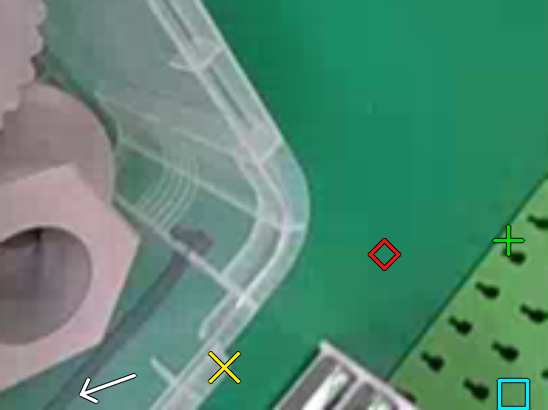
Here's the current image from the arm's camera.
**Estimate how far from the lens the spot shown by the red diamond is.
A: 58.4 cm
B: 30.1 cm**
A

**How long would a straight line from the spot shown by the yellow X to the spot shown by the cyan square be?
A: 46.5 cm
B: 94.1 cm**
A

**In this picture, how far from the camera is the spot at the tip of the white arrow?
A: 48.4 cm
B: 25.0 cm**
B

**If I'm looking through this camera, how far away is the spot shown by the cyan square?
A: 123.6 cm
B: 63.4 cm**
B

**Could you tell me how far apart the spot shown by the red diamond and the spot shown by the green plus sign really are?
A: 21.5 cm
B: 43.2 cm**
A

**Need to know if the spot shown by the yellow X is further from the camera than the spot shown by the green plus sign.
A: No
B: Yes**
A

